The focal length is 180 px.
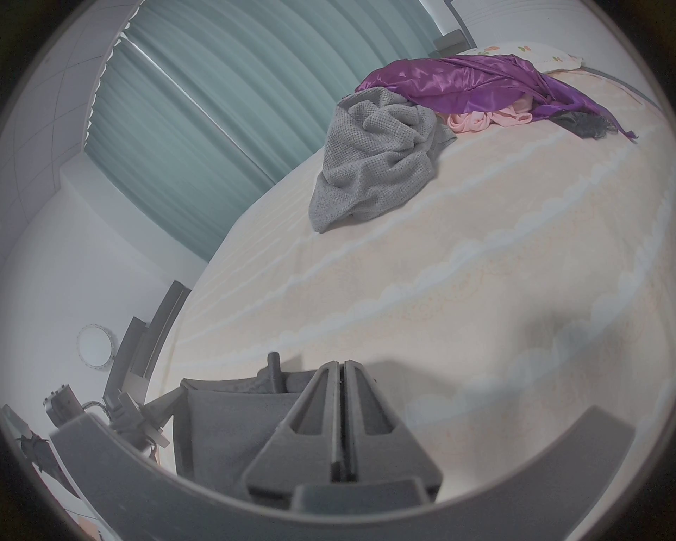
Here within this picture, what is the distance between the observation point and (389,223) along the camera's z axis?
176mm

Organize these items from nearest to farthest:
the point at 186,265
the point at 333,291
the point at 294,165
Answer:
the point at 333,291
the point at 294,165
the point at 186,265

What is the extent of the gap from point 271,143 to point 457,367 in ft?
5.198

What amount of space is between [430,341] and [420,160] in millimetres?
170

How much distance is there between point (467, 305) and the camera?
0.092 meters

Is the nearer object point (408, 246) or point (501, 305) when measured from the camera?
point (501, 305)

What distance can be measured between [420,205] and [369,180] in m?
0.056

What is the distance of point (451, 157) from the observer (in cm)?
18.0

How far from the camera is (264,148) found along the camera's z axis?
118.5 cm

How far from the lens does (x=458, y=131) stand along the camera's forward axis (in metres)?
0.195

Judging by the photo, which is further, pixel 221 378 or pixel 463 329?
pixel 221 378

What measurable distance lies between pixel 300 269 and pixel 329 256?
4.6 cm

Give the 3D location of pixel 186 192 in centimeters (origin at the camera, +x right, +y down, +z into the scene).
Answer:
(-152.5, -78.6, 143.0)

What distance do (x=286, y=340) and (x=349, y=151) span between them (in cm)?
21.7

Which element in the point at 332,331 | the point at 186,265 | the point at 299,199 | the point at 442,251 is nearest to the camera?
the point at 442,251

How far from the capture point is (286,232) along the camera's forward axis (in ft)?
1.154

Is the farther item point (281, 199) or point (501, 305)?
point (281, 199)

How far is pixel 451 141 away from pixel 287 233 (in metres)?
0.310

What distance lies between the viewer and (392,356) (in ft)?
0.340

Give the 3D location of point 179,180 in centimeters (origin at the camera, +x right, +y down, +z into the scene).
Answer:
(-154.1, -88.4, 132.0)

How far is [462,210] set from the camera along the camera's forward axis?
12.9 cm

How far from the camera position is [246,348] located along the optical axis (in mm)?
204

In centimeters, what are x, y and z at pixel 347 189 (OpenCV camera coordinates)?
(1.1, -9.3, 19.9)
